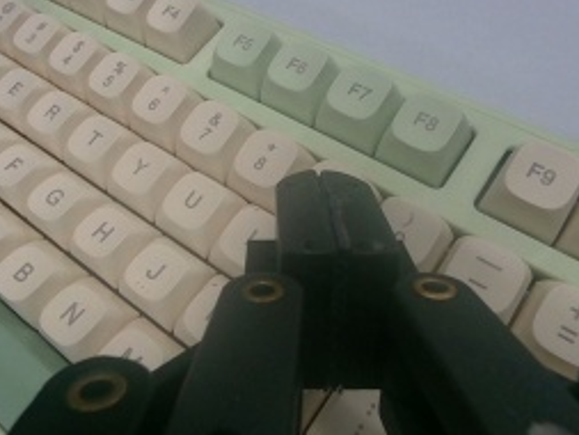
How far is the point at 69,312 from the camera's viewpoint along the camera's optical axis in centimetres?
11.3

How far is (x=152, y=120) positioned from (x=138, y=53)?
34mm

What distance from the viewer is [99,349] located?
10.9cm

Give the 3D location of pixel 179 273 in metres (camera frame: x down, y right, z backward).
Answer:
(0.013, -0.025, -0.115)

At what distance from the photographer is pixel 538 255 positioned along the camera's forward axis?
0.11 m

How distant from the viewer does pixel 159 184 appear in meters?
0.13

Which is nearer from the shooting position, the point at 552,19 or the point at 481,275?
the point at 481,275

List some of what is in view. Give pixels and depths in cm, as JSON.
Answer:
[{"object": "keyboard", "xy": [83, 149], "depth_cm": 13.6}]

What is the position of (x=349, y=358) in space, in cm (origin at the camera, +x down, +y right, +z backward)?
(2.2, 0.9, -8.0)

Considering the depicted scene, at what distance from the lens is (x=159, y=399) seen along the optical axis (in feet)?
0.19

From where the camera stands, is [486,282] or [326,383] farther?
[486,282]

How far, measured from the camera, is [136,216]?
0.418 ft

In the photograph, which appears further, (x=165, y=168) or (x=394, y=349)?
(x=165, y=168)

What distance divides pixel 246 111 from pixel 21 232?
0.07m

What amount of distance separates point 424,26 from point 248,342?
0.549 feet

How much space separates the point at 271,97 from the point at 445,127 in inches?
1.86

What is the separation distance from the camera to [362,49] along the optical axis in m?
0.19

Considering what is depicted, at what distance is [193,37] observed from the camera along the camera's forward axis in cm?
15.1
